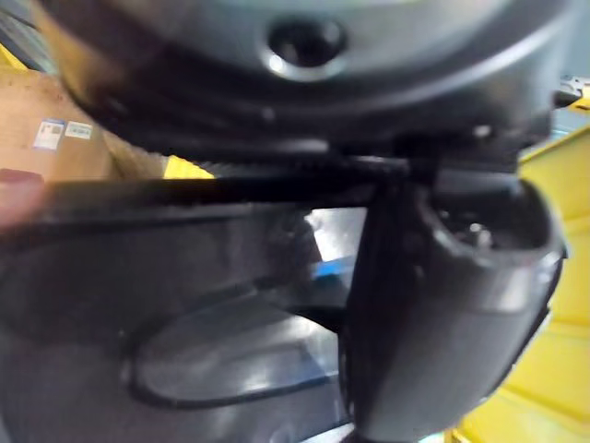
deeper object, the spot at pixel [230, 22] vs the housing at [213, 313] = The housing at [213, 313]
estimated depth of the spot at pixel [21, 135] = 0.53 m
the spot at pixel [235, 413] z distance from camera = 0.12 m
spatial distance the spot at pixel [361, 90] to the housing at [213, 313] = 0.10 m
